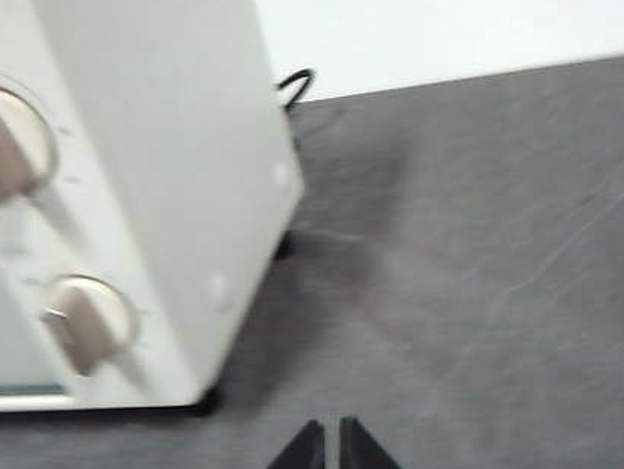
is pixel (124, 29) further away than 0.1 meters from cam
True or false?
True.

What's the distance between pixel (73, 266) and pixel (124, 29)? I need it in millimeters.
89 millimeters.

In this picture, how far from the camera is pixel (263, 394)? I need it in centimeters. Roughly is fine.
32 centimeters.

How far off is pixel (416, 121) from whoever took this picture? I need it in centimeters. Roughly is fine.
60 centimeters.

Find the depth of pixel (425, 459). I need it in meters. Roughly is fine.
0.27 meters.

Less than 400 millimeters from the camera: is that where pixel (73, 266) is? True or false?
True.

